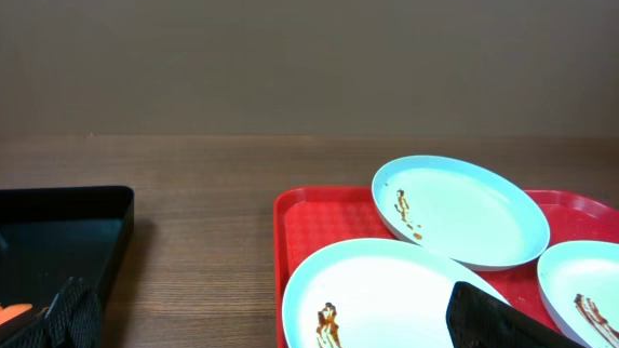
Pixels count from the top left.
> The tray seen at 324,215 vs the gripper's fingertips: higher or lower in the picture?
higher
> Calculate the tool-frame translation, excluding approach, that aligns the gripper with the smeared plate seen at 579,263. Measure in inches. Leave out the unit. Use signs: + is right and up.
[+11.9, -6.0]
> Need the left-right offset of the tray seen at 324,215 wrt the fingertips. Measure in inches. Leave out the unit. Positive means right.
+2.3
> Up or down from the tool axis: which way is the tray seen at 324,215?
down
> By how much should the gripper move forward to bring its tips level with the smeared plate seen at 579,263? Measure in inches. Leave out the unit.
7.9
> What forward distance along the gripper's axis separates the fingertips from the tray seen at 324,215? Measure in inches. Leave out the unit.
11.0
